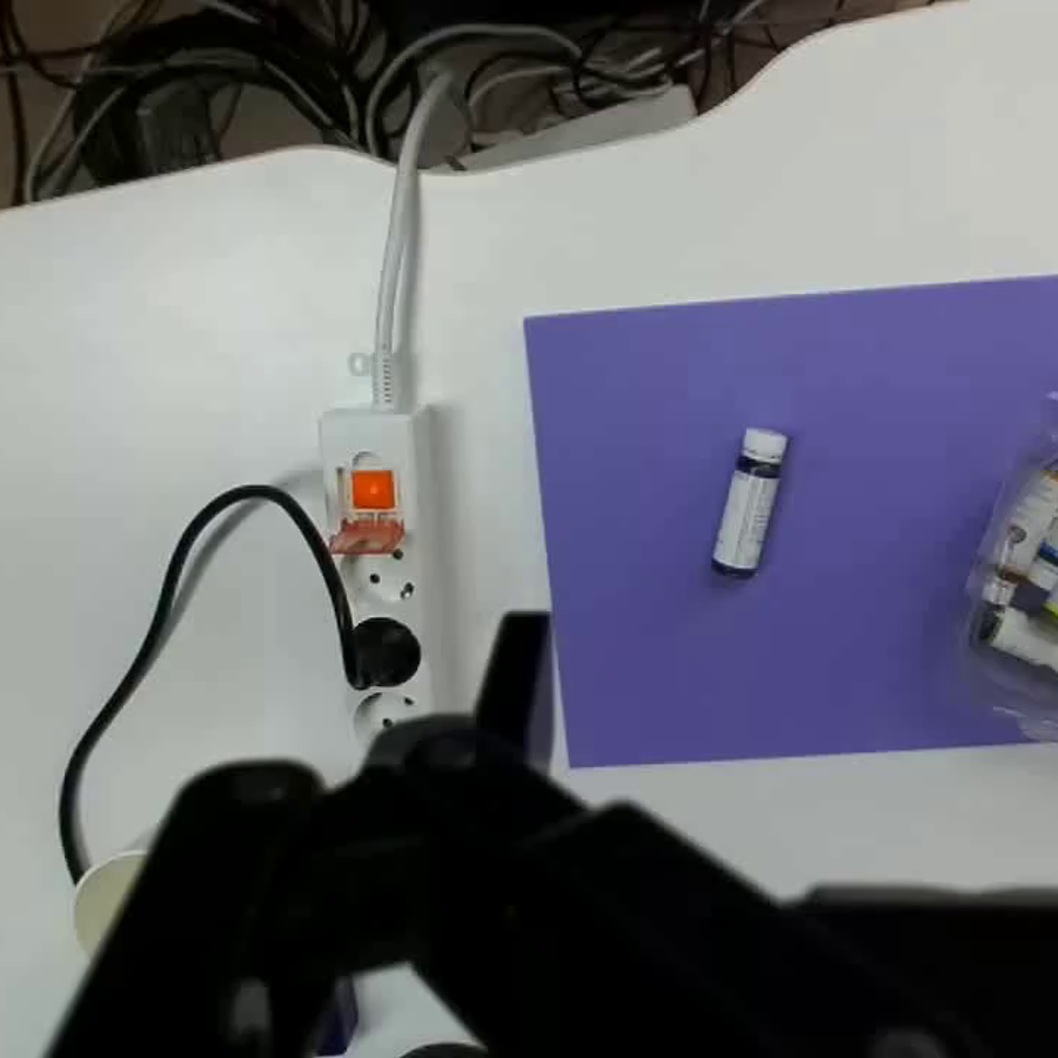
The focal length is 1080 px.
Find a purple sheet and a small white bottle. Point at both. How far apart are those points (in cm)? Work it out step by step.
Purple sheet: pixel (642, 443), depth ≈ 57.7 cm
Small white bottle: pixel (747, 504), depth ≈ 56.2 cm
Difference across the image ≈ 6.4 cm
Depth difference = 57.7 - 56.2 = 1.5 cm
Distance = √(difference across the image² + depth difference²) = √(6.4² + 1.5²) = 6.6 cm
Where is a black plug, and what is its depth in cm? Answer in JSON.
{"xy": [384, 653], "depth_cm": 56.4}
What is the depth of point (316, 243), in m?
0.56
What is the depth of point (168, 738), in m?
0.63
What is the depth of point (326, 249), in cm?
55.6
